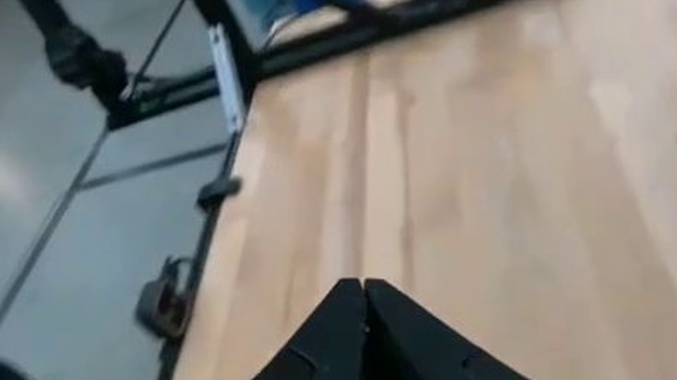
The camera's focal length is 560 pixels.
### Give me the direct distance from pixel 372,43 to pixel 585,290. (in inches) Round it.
approximately 20 in

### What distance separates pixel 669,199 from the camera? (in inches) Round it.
approximately 18 in

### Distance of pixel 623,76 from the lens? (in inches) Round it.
approximately 23 in

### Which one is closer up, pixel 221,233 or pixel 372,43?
pixel 221,233

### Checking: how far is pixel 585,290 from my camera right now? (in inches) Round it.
approximately 17 in

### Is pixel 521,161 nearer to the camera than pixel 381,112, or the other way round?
pixel 521,161

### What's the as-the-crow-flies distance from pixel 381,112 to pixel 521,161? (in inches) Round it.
approximately 8 in

